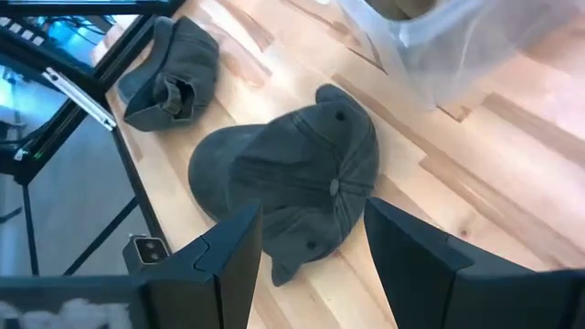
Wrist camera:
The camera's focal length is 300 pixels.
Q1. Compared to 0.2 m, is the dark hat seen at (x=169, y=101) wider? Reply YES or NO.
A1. NO

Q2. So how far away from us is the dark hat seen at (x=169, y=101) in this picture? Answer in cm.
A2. about 41.5 cm

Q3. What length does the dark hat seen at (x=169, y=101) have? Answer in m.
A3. about 0.180 m

